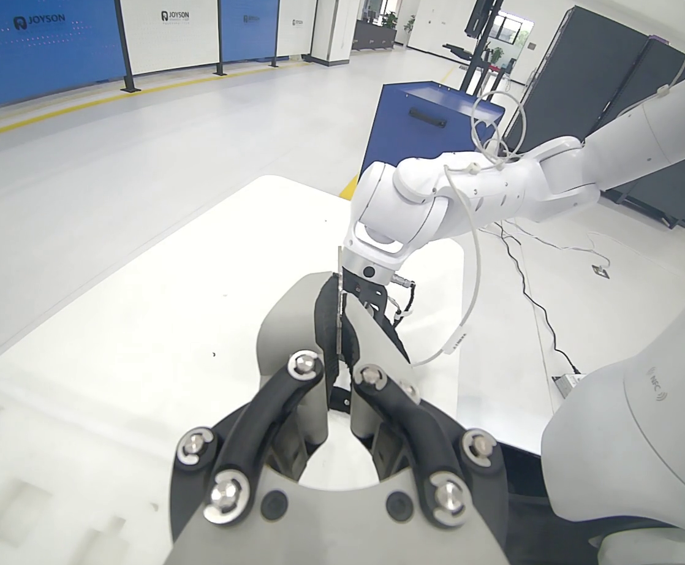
When the spot at (118, 184) and the white flat wall panel at (173, 38) are compared by distance to the camera, the closer is the spot at (118, 184).
When the spot at (616, 283) and the spot at (412, 130) are compared by distance to the camera, the closer is the spot at (412, 130).
When the spot at (426, 328) and the spot at (542, 291) are compared by distance to the camera, the closer is the spot at (426, 328).
When the spot at (37, 293) and the spot at (489, 339) are compared by distance to the camera, the closer is the spot at (37, 293).
Straight-line distance, the spot at (489, 339) to the white flat wall panel at (173, 38): 13.7 feet.
